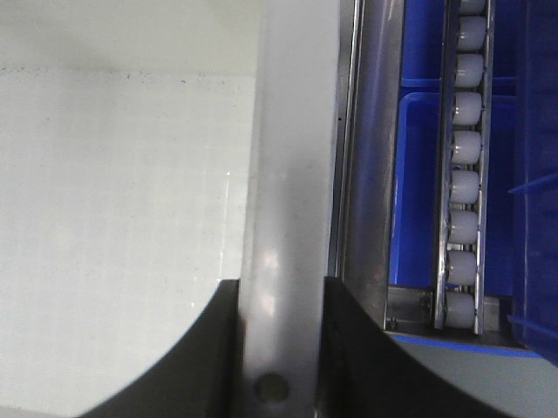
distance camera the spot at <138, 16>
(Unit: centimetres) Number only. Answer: 23.9
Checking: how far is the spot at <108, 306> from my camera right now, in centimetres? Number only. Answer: 31.1
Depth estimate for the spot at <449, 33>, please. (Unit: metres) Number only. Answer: 0.418
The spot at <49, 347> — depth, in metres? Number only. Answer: 0.313
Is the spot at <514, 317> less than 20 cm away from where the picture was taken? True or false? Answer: false
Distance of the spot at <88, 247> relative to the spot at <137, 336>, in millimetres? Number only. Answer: 73
